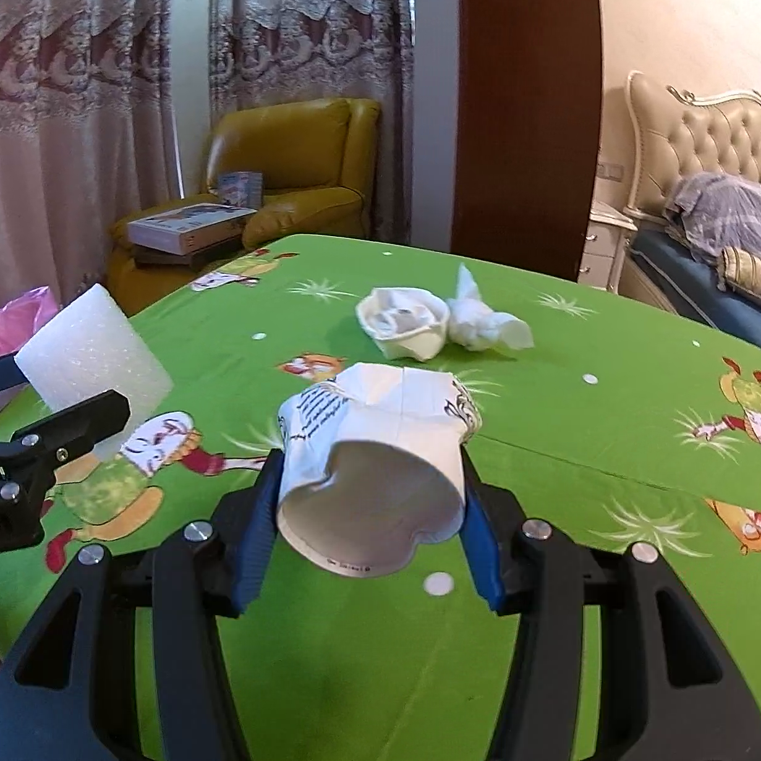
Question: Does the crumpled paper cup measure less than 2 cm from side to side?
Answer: No.

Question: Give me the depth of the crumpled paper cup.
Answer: Roughly 8.9 cm.

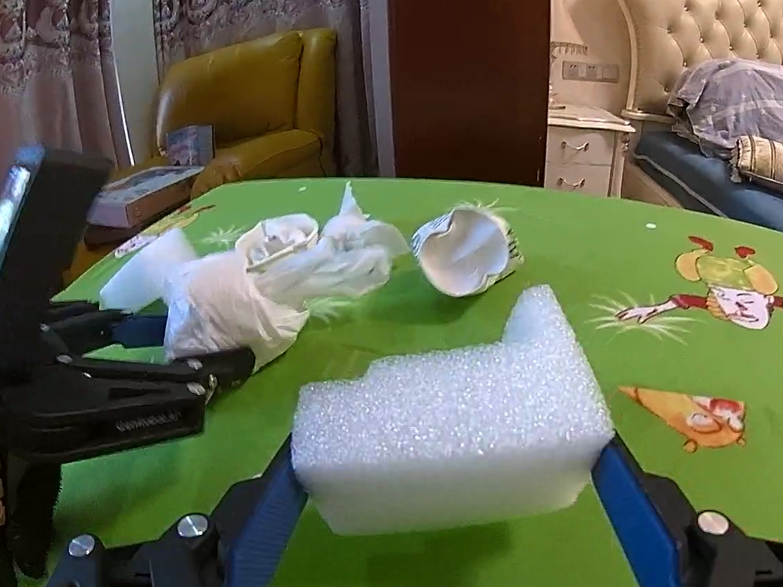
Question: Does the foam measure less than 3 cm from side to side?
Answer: No.

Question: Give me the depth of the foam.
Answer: Roughly 10.1 cm.

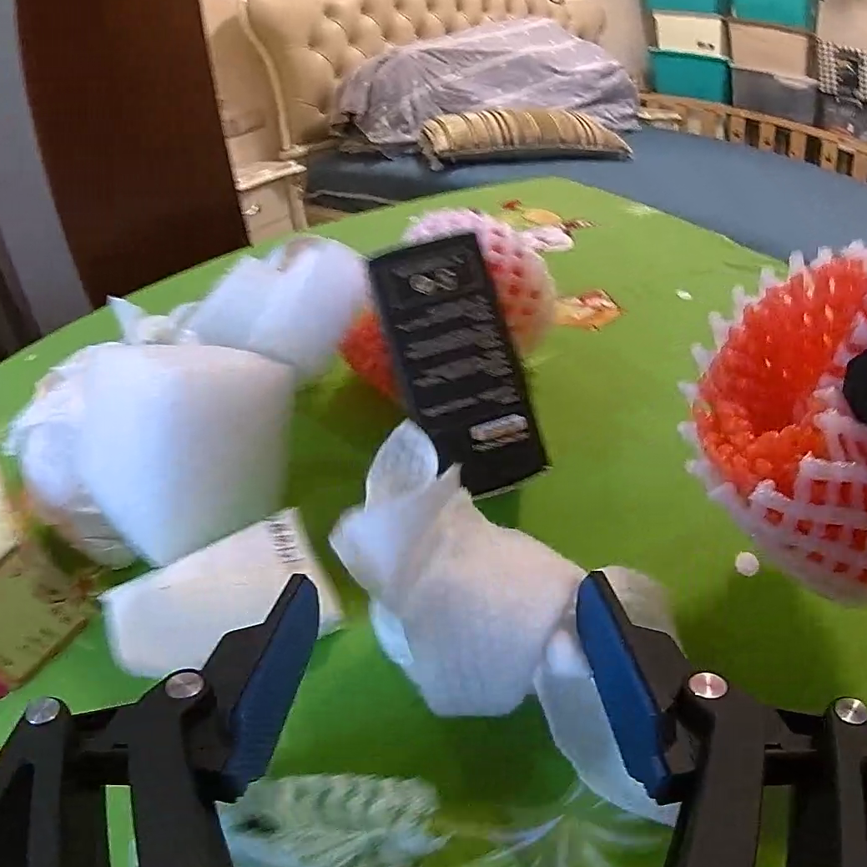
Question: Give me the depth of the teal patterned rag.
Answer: Roughly 9.4 cm.

